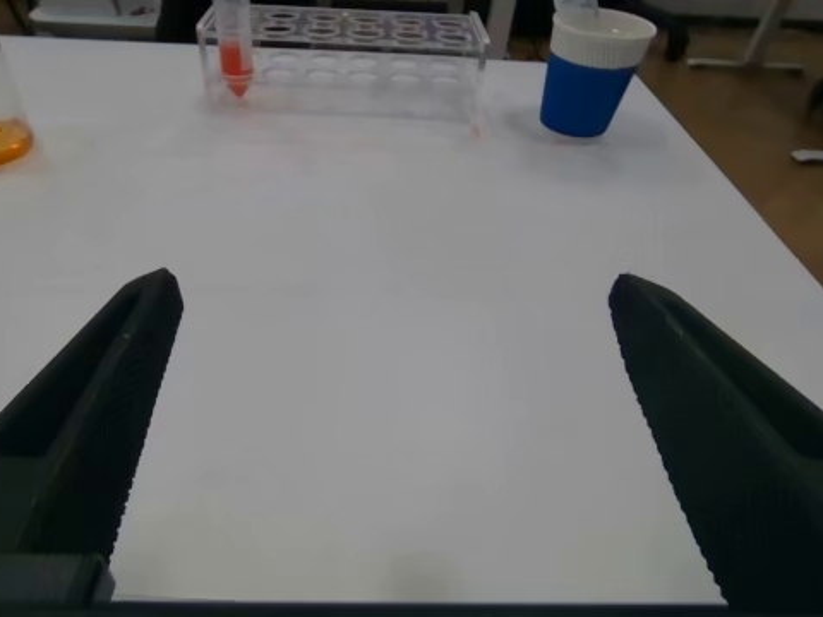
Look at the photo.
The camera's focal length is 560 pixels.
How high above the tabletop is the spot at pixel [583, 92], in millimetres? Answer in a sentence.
Relative to the tabletop, the height of the spot at pixel [583, 92] is 47 mm.
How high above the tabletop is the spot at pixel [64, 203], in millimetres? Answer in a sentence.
Relative to the tabletop, the height of the spot at pixel [64, 203] is 0 mm.
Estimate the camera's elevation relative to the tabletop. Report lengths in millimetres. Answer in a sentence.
The lens's height over the tabletop is 225 mm.
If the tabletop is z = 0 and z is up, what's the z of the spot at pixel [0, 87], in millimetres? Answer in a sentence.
Relative to the tabletop, the height of the spot at pixel [0, 87] is 52 mm.
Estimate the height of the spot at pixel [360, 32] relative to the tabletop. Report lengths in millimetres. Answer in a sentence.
Measured up from the tabletop, the spot at pixel [360, 32] is at 61 mm.
